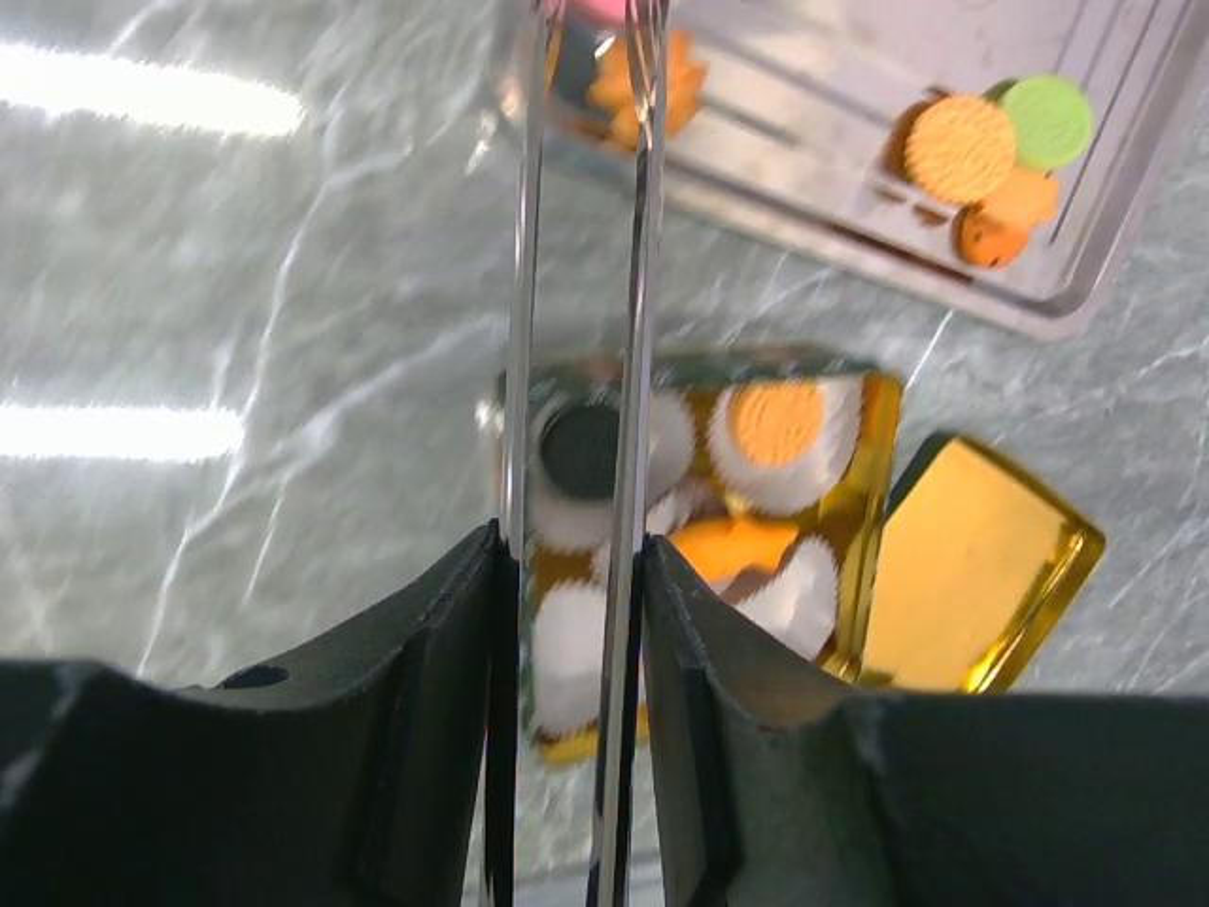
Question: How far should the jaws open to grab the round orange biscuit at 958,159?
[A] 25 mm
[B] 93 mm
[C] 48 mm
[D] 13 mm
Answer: [C]

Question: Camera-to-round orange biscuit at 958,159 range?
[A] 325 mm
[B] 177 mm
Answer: [A]

